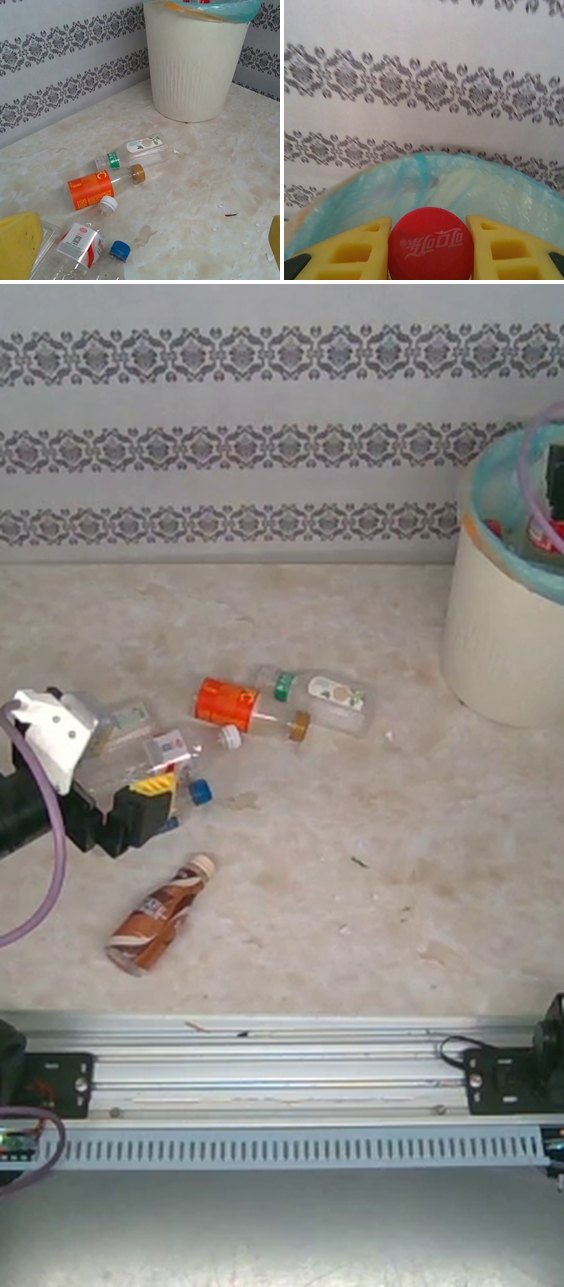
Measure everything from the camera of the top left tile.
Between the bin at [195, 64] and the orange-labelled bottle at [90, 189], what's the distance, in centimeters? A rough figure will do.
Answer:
35 cm
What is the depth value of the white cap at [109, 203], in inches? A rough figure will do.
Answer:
16 in
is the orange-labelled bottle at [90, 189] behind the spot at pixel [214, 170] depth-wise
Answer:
nope
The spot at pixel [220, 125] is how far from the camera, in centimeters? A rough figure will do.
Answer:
62 cm
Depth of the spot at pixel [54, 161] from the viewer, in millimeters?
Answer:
563 mm
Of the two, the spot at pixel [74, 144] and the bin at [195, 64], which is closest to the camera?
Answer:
the bin at [195, 64]
